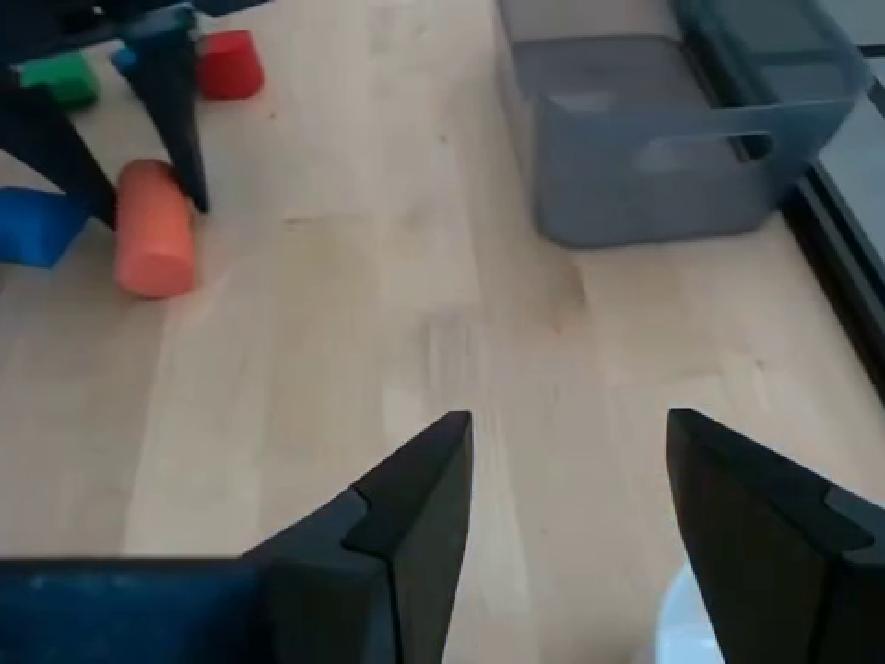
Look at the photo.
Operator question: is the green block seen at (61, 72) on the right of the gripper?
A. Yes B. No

B. No

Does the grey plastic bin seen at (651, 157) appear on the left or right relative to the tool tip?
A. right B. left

A. right

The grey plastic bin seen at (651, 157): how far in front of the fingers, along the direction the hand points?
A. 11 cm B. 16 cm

B. 16 cm

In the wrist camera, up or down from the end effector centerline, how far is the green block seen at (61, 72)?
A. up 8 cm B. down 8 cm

A. up 8 cm

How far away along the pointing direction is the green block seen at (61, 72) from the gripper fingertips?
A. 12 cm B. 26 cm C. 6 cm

B. 26 cm

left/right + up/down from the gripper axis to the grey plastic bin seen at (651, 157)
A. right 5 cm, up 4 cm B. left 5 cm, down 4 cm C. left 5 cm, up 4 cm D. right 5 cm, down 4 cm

A. right 5 cm, up 4 cm

